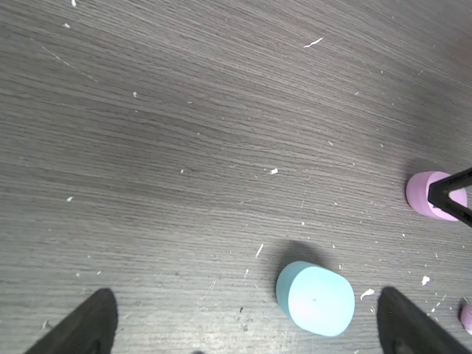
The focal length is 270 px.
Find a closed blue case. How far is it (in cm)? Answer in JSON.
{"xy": [315, 299], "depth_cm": 18.7}
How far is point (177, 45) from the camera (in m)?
0.197
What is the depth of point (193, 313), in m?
0.181
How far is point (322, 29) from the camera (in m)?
0.251
